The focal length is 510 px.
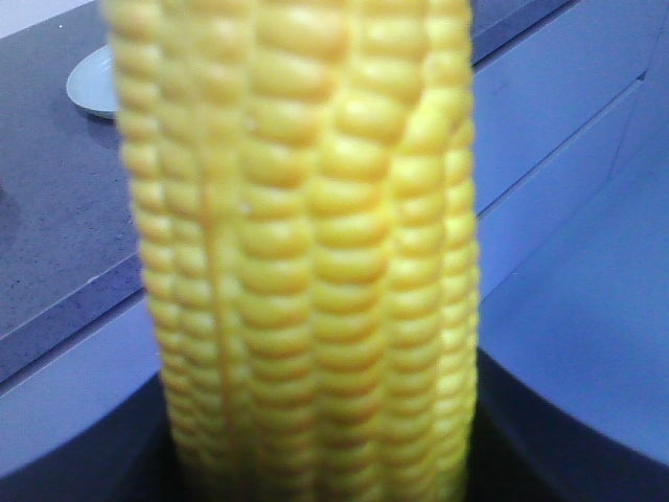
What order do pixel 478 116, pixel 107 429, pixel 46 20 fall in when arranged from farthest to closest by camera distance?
pixel 46 20 > pixel 478 116 > pixel 107 429

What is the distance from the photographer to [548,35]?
0.793m

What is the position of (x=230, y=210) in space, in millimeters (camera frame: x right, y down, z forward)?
(-12, -3, 69)

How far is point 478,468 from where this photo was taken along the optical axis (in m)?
0.086

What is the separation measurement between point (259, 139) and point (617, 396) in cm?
137.0

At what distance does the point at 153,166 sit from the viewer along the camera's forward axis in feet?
0.241

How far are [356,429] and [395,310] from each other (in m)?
0.019

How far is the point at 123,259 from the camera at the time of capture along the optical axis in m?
0.480

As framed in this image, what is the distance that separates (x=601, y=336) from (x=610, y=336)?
0.072 ft

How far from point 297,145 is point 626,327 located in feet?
4.888

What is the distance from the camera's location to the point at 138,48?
0.225ft

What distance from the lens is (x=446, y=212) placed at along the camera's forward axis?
0.076m

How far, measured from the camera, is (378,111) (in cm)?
6.6

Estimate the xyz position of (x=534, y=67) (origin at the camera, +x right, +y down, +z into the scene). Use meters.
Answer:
(0.330, -0.253, 0.810)

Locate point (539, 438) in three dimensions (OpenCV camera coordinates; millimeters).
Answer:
(31, 29, 74)

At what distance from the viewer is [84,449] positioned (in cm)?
7.6

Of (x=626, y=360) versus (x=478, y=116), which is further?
(x=626, y=360)

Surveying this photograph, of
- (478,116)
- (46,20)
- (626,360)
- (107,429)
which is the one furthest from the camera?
(626,360)

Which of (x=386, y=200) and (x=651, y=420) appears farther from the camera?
(x=651, y=420)

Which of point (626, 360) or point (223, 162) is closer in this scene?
point (223, 162)

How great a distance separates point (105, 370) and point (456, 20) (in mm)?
541

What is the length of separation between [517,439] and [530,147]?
977 millimetres

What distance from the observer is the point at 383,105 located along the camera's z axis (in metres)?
0.066
